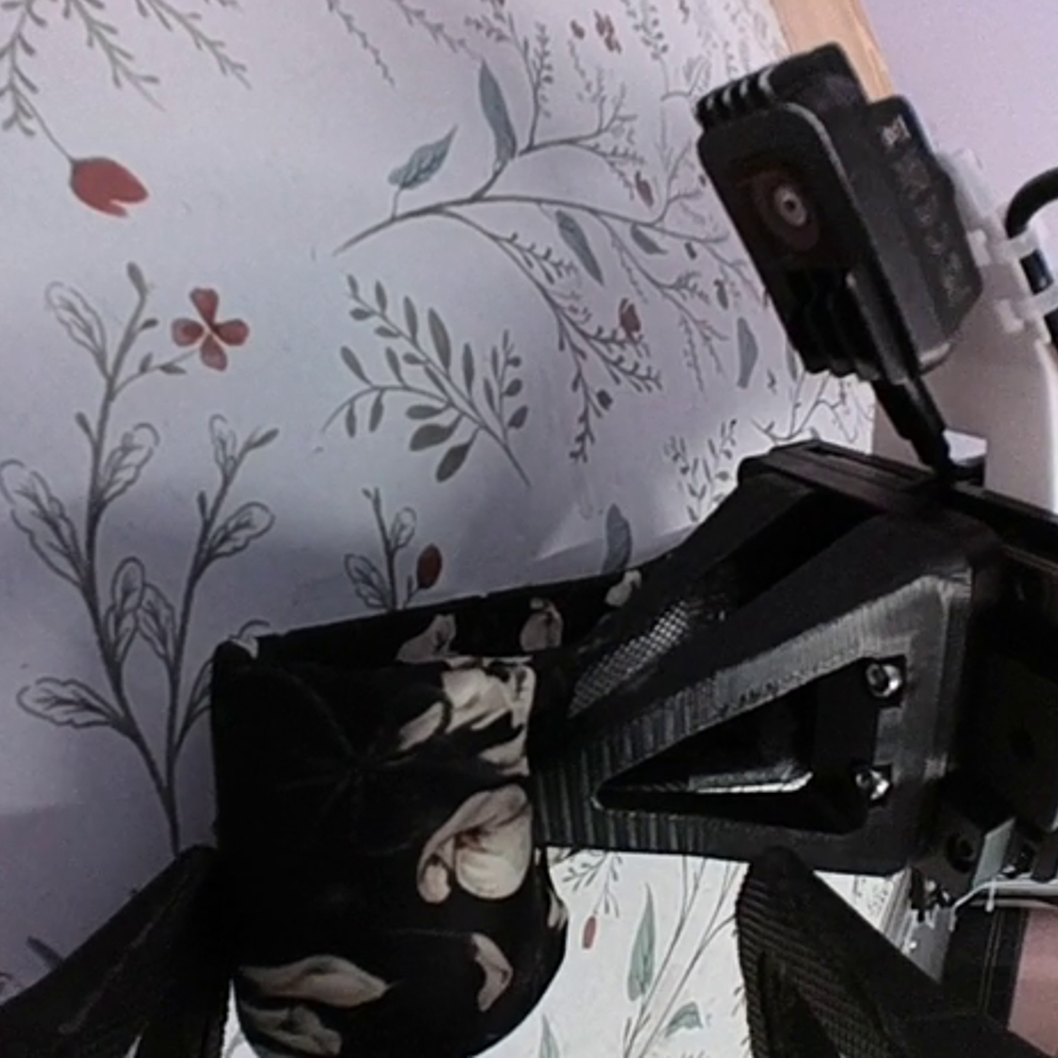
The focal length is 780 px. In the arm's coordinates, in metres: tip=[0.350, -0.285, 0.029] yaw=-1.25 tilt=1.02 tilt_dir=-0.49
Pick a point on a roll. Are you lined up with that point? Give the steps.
Roll: pixel (376, 841)
Spot straight below the gripper: (486, 892)
Offset right in the picture ≈ -0.022 m
Offset up in the picture ≈ 0.011 m
Picture right, in the arm's axes = (cos(yaw), sin(yaw)) = (cos(-1.25), sin(-1.25)) = (0.315, -0.949)
Picture up, in the arm's axes = (-sin(yaw), cos(yaw)) = (0.949, 0.315)
Move = offset right × picture right + offset up × picture up = -0.022 × (0.315, -0.949) + 0.011 × (0.949, 0.315) = (0.004, 0.024) m
New position = tip + move = (0.350, -0.285) + (0.004, 0.024) = (0.354, -0.261) m
Length of the move = √(0.004² + 0.024²) = 0.024 m
Lined up (within 0.02 m)? 0.024 ≥ 0.02, so no
